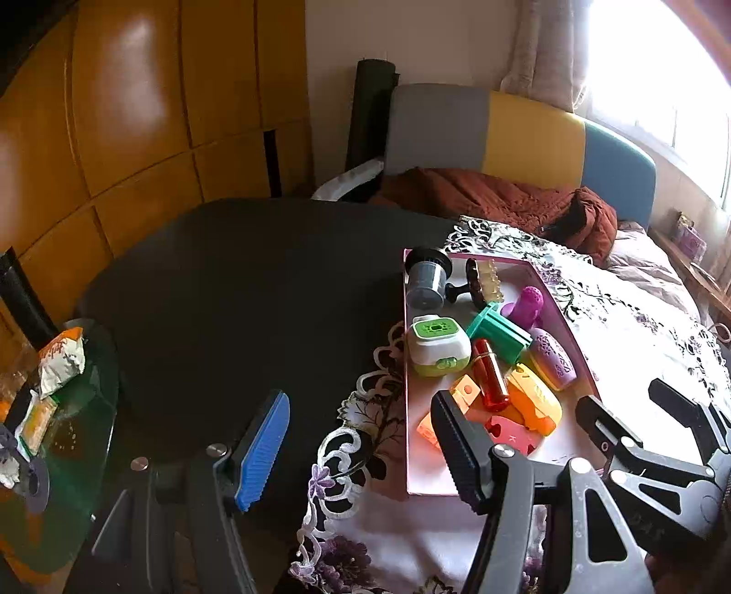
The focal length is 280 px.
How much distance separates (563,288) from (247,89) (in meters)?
1.193

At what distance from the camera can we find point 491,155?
0.785 metres

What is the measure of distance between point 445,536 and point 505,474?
14.1cm

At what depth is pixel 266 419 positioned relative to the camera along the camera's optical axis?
0.090 meters

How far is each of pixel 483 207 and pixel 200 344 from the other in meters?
0.705

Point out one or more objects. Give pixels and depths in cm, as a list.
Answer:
- dark table [256,293]: 35.3 cm

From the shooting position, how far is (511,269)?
1.153 ft

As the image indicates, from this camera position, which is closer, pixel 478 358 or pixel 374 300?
pixel 478 358

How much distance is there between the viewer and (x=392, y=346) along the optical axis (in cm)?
28.2

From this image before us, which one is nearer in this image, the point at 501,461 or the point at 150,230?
the point at 501,461

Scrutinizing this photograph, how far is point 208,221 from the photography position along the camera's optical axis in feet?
1.862

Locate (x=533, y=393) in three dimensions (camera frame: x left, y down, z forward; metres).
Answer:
(-0.147, 0.063, 0.199)

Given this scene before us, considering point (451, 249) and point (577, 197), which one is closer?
point (451, 249)

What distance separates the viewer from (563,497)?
0.052m

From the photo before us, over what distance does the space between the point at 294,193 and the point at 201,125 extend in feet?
2.128

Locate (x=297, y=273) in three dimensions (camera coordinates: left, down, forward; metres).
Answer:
(0.087, -0.063, 0.381)

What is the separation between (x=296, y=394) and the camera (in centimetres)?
24.2

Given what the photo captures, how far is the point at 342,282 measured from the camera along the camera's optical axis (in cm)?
36.2
